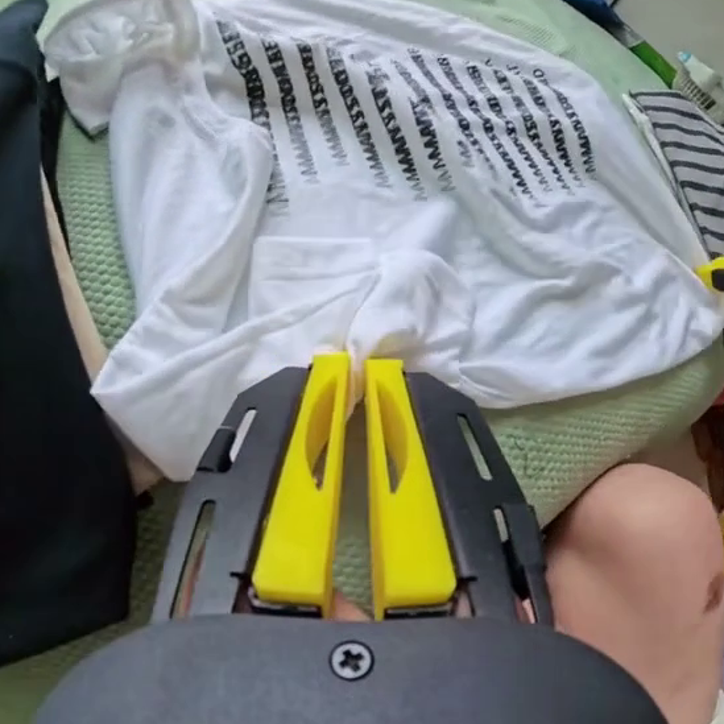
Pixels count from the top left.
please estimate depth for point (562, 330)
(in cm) about 28.9 cm
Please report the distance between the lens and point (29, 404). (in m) about 0.132 m
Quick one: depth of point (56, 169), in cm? about 23.2 cm
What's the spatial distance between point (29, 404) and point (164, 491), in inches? about 4.1 in
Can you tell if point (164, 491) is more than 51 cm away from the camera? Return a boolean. false
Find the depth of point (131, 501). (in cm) about 16.0 cm
